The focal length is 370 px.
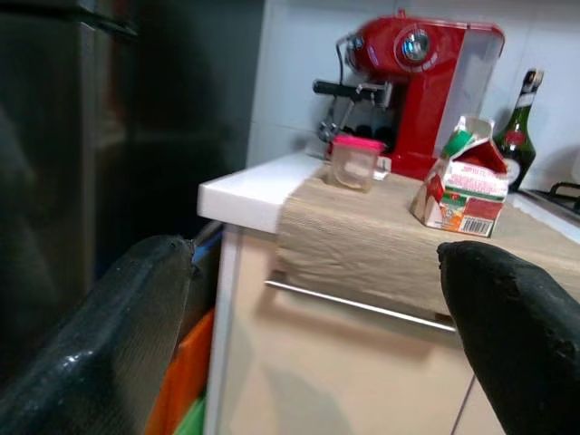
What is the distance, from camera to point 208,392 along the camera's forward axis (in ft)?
1.60

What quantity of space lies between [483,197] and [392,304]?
13.8 cm

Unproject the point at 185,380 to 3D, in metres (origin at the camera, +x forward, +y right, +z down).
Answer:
(0.464, -0.132, 0.211)

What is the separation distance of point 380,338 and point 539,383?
36.6cm

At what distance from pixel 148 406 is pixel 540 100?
949 mm

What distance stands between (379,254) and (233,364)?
0.24 metres

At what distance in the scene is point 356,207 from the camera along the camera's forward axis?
1.306ft

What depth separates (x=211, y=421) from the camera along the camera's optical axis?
0.50 meters

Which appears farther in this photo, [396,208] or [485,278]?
[396,208]

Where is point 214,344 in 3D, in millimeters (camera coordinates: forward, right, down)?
(466, -95, 166)

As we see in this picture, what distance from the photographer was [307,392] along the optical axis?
0.45 metres

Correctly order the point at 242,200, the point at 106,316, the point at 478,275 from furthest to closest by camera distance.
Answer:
the point at 242,200, the point at 478,275, the point at 106,316

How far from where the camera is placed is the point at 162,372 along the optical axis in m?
0.08

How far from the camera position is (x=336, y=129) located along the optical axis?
0.73 metres

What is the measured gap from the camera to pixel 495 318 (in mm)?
75

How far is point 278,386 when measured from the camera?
459 millimetres

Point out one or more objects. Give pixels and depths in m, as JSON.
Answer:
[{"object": "bottle", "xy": [517, 122], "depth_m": 0.725}, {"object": "red coffee machine", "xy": [427, 63], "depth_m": 0.623}]

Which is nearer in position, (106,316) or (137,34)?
(106,316)
